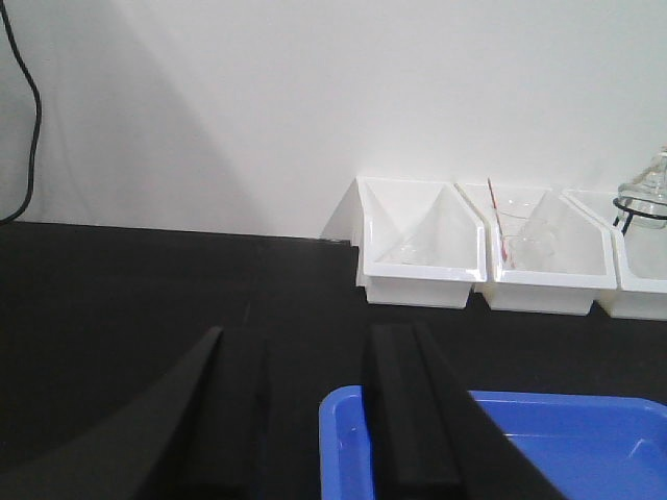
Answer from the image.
Of pixel column 628, row 358 and pixel column 564, row 91, the one nearer the lens is pixel column 628, row 358.
Of pixel column 124, row 48 and pixel column 219, row 364, the one nearer the lens is pixel column 219, row 364.
Of pixel column 367, row 355 and pixel column 515, row 188, the one nearer the lens is pixel column 367, row 355.
From where the picture was taken, pixel column 212, row 194 is about 32.7 inches away.
From pixel column 219, row 364 to pixel column 515, row 188 it is 31.9 inches.
